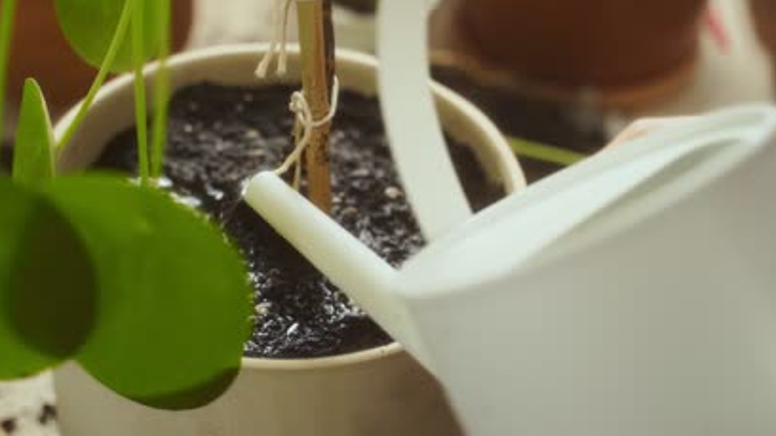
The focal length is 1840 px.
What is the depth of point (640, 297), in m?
0.457
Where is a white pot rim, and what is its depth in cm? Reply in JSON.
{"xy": [341, 56], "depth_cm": 69.2}
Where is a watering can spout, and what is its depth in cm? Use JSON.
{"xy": [337, 256], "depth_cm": 53.0}
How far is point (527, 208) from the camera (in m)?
0.479
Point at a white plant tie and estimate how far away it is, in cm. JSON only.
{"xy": [284, 19], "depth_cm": 57.7}
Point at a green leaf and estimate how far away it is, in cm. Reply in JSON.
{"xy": [158, 294], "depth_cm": 50.6}
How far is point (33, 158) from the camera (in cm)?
52.0
